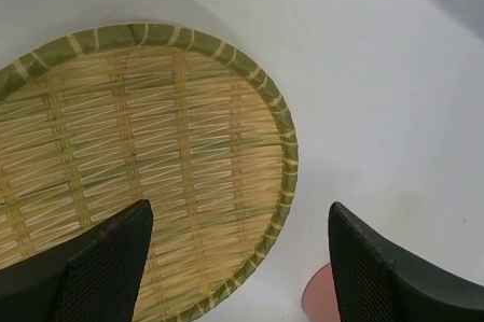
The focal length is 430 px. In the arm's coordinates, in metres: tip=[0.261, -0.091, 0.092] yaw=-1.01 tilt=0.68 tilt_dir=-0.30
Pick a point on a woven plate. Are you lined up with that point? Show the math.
Woven plate: pixel (116, 115)
Where the gripper would land if lowered straight down: (164, 136)
Offset right in the image ≈ -0.021 m
Offset up in the image ≈ 0.015 m
Image right, in the arm's axes = (cos(yaw), sin(yaw)) = (cos(-1.01), sin(-1.01)) = (0.532, -0.847)
Image up, in the arm's axes = (-sin(yaw), cos(yaw)) = (0.847, 0.532)
Move = offset right × image right + offset up × image up = -0.021 × (0.532, -0.847) + 0.015 × (0.847, 0.532) = (0.002, 0.026) m
New position = tip + move = (0.261, -0.091) + (0.002, 0.026) = (0.263, -0.065) m
Distance to move = √(0.002² + 0.026²) = 0.026 m
Lined up (within 0.02 m)? 0.026 ≥ 0.02, so no
